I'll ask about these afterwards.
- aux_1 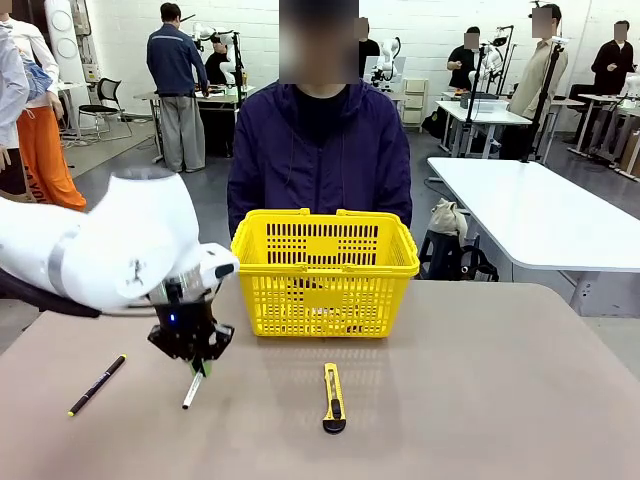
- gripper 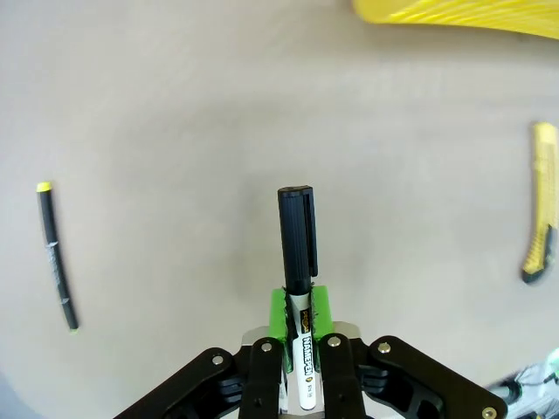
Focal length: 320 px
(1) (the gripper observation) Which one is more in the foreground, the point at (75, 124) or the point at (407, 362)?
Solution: the point at (407, 362)
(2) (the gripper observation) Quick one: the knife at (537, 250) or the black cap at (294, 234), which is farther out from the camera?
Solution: That's the knife.
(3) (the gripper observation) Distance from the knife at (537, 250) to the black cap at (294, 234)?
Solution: ~23.3 cm
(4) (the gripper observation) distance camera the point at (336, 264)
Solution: The point at (336, 264) sits about 21.4 cm away.
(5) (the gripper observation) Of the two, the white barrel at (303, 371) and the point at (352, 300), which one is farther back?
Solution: The point at (352, 300) is the more distant one.
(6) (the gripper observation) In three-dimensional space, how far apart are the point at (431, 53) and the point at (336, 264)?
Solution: About 15.8 cm, straight-line.
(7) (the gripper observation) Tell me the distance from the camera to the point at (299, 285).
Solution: It's 13.6 cm away.
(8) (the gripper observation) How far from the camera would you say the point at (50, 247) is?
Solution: About 20.2 cm from the camera.
